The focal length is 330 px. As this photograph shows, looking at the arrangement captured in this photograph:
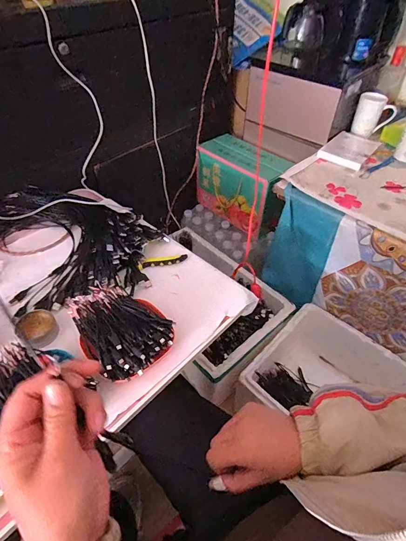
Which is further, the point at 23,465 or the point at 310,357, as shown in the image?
the point at 310,357

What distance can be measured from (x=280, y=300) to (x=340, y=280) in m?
0.18

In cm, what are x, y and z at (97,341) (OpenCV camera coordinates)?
(-16.5, 11.1, 51.1)

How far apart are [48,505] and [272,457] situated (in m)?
0.23

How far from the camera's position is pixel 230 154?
110.9cm

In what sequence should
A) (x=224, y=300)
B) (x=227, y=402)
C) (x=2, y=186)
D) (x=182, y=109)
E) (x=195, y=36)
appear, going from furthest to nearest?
1. (x=182, y=109)
2. (x=195, y=36)
3. (x=227, y=402)
4. (x=2, y=186)
5. (x=224, y=300)

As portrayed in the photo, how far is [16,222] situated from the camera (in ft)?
2.53

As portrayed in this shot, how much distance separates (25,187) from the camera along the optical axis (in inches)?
31.27

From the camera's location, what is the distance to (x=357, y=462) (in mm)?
331

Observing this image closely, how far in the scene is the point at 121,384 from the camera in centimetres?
48.8

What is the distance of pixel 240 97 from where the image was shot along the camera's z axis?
3.625ft

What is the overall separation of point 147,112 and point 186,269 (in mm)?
518

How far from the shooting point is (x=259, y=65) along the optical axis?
98.7cm

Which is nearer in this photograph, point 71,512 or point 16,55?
point 71,512

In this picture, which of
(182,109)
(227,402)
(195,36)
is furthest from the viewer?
(182,109)

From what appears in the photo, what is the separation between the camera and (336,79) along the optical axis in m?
1.01

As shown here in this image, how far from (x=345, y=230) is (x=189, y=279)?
0.41m

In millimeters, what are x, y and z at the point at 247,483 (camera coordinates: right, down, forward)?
(49, 234, 360)

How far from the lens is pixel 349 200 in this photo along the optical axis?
81.4cm

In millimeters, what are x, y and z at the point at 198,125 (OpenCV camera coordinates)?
(-15, -492, 1108)

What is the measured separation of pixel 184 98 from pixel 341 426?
1039mm

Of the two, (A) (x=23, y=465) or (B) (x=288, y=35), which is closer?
(A) (x=23, y=465)

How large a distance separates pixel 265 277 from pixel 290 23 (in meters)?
0.79
